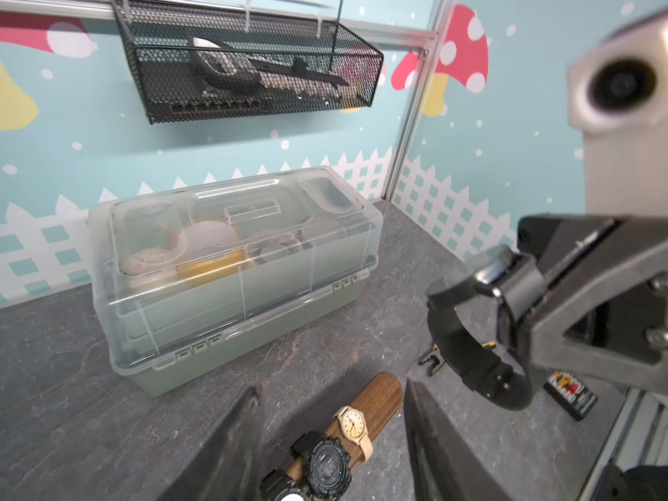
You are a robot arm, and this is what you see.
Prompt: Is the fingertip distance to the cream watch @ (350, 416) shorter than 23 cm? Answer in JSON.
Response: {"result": false}

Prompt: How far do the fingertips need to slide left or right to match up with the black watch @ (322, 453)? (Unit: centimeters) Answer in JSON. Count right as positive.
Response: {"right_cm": -1.2}

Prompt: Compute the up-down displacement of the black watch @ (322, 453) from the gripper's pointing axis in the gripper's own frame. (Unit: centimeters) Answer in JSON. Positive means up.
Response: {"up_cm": -24.9}

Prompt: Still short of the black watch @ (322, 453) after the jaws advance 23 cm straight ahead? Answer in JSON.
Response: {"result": false}

